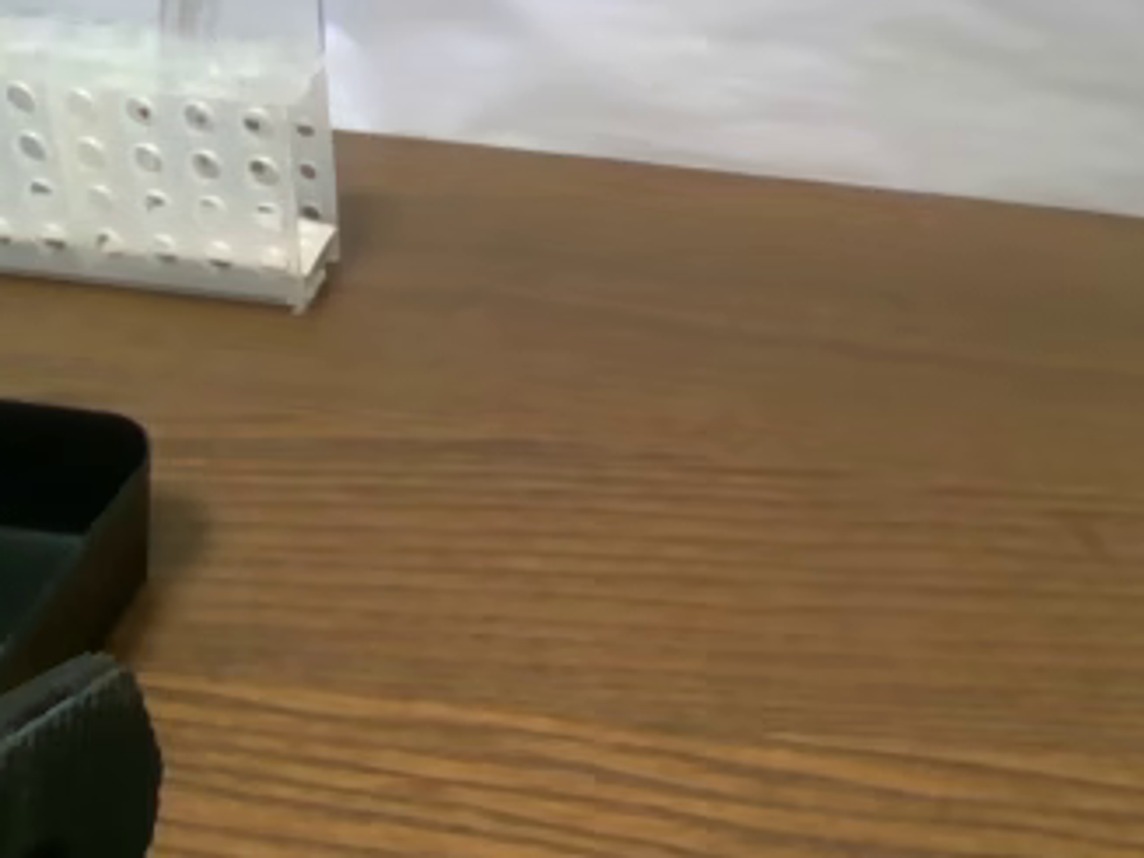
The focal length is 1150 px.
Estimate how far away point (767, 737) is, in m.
0.32
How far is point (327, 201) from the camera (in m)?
0.47
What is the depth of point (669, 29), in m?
0.60
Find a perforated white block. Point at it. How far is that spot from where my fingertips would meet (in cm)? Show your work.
Where the fingertips would meet: at (704, 731), depth ~ 9.9 cm
Perforated white block: at (71, 155), depth ~ 44.7 cm
Ahead = object depth - fingertip depth = 44.7 - 9.9 = 34.8 cm
Right of the fingertips ~ -24.7 cm
Down from the fingertips ~ -11.8 cm
Straight-line distance = sqrt(ahead**2 + right**2 + down**2) = sqrt(34.8**2 + (-24.7)**2 + (-11.8)**2) = 44.3 cm
